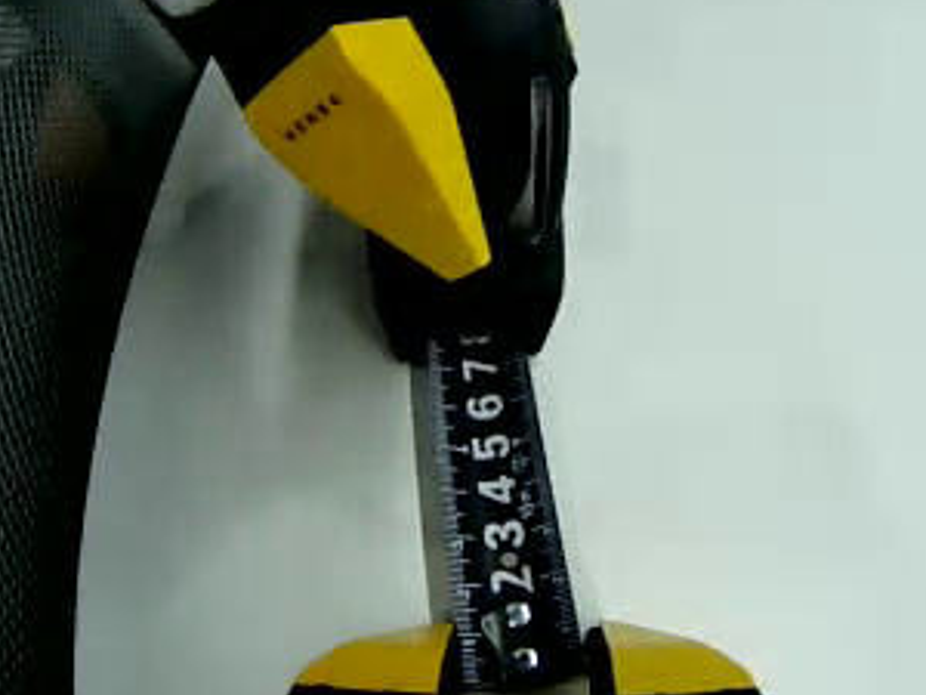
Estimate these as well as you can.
<question>camera to the black tape measure distance pls
[1] 0.22 meters [2] 0.12 meters [3] 0.04 meters [4] 0.07 meters</question>
<answer>2</answer>
<question>teleop here, will the black tape measure fit between the pads at 0.04 meters open?
[1] No [2] Yes</question>
<answer>2</answer>
